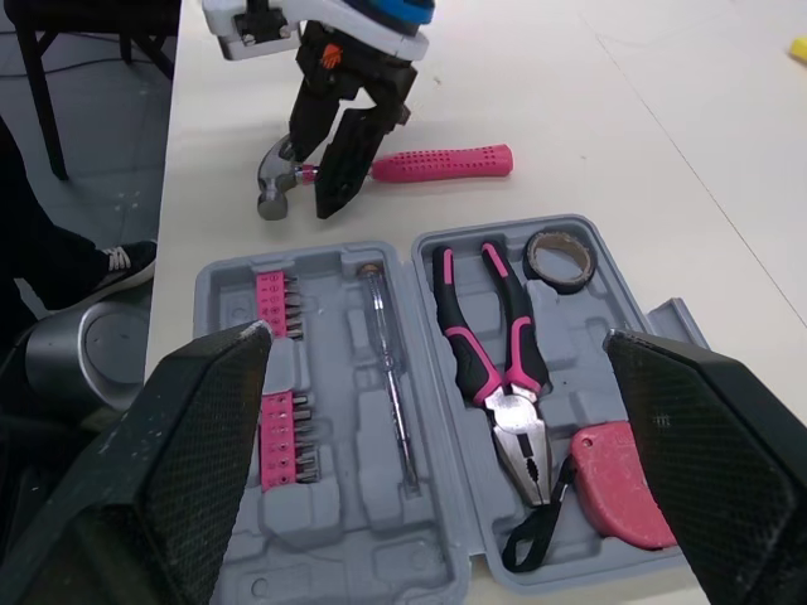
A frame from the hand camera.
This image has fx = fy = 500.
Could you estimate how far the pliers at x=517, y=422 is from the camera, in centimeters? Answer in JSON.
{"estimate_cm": 24.3}
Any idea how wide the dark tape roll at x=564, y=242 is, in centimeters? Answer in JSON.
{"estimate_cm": 4.3}
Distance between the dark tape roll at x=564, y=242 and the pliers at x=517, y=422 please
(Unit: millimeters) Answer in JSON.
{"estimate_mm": 124}
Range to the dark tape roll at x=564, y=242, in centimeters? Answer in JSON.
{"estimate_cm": 30.7}
